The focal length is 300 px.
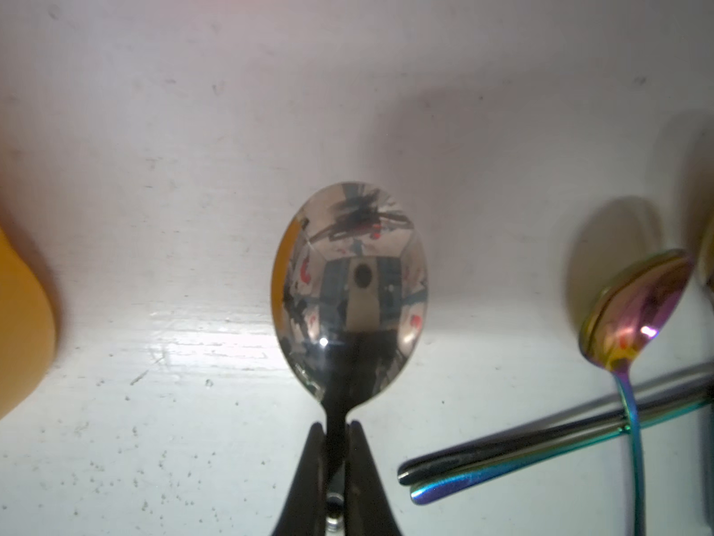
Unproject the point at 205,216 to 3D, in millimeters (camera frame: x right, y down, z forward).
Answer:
(-57, -18, 108)

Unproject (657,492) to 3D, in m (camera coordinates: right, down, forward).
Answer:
(0.145, 0.102, 0.161)

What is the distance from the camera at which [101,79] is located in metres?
0.09

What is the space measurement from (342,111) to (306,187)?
27 mm

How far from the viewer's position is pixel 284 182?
0.355ft

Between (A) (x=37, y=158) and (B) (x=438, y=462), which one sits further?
(B) (x=438, y=462)

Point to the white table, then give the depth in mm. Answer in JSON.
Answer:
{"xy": [180, 138], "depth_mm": 101}

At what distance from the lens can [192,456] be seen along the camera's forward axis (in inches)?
5.36

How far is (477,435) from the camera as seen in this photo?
0.14 metres

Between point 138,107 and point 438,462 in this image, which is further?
point 438,462

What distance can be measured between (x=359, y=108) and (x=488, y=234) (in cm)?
6.5

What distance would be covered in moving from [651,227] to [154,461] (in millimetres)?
232

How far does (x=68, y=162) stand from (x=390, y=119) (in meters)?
0.12

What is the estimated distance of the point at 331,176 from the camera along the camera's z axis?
11.0cm

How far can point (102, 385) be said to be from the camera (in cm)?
12.3

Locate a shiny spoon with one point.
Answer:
[350, 288]

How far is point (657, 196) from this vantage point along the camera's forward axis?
12.2 centimetres

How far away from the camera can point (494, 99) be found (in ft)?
0.36
